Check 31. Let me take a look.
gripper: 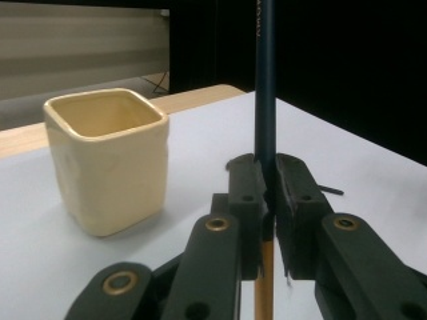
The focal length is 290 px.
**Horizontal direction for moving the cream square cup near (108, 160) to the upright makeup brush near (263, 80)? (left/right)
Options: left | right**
right

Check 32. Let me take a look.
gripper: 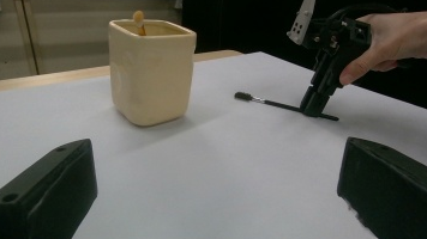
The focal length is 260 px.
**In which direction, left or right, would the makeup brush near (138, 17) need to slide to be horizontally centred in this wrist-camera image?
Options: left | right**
right

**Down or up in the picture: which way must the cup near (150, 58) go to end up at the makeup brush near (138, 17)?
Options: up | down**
up

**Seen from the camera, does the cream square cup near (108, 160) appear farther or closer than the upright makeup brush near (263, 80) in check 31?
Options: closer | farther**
farther

